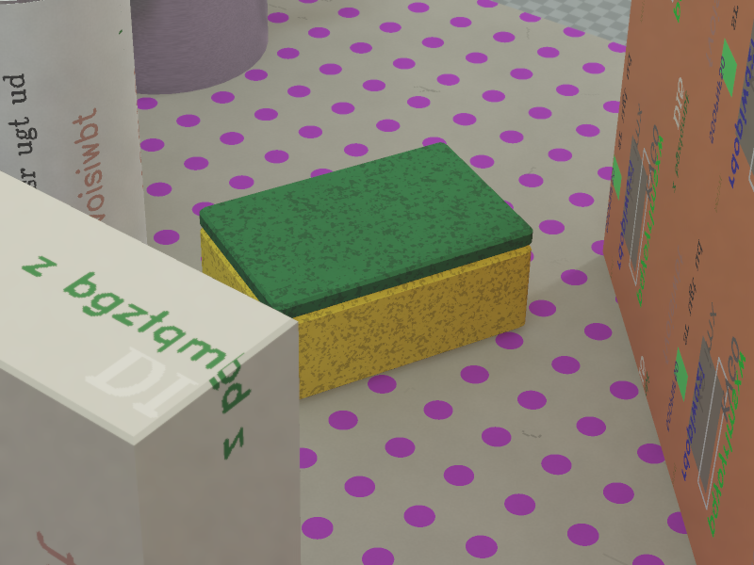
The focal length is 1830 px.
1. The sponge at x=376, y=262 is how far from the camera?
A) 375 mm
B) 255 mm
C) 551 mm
C)
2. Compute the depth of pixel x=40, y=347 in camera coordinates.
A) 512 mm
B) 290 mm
B)
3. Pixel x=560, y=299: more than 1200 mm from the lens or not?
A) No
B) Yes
A)
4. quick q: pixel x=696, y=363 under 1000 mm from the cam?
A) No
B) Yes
B)
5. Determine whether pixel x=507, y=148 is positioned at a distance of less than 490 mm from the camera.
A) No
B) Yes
A)
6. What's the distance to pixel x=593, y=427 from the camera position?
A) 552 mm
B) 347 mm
A)
